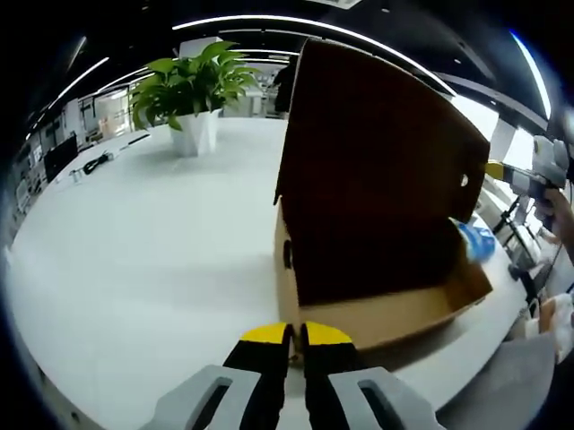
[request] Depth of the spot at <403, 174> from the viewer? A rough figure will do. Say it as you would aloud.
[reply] nineteen centimetres
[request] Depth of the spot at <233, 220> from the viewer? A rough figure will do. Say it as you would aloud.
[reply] twenty-nine centimetres
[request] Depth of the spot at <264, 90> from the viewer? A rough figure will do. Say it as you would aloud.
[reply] two hundred forty-five centimetres
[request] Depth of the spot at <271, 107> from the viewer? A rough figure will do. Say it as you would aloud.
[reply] two hundred fifty-three centimetres
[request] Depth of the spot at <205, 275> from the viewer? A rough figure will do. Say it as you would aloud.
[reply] twenty-one centimetres
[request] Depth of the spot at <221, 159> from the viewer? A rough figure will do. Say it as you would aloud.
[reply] forty-three centimetres
